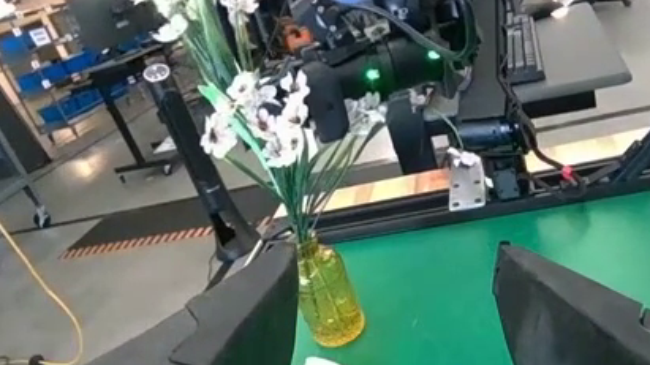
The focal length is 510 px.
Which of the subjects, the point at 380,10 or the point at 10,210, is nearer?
the point at 380,10

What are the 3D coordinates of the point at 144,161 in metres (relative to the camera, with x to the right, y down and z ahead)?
(-1.503, -0.173, 4.372)

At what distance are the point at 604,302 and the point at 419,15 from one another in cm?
41.8

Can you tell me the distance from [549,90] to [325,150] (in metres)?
0.57

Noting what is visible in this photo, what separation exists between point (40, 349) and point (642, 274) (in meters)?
2.70

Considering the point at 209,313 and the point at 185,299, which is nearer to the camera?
the point at 209,313

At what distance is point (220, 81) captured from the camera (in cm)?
44.2

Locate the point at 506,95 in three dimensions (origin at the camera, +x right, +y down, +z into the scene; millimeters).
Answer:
(227, -108, 625)

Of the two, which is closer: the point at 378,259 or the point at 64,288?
the point at 378,259

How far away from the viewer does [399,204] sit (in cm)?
77.2

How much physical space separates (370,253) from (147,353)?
0.65m

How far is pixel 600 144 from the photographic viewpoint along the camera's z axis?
28.75 inches

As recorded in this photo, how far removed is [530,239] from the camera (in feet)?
2.02

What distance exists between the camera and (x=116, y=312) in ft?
8.48

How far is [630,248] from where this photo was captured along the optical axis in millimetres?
540

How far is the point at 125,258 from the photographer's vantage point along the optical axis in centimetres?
308.6

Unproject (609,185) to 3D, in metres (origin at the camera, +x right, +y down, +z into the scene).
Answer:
(0.364, 0.004, 0.632)

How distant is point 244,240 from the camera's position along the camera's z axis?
2703 mm

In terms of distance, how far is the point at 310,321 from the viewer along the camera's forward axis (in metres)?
0.56

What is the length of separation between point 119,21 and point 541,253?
4019 millimetres

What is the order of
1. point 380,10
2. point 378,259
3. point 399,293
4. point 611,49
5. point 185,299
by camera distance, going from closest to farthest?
1. point 380,10
2. point 399,293
3. point 378,259
4. point 611,49
5. point 185,299

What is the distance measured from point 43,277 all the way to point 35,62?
2.85 metres

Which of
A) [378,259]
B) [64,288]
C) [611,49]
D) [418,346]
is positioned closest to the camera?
[418,346]
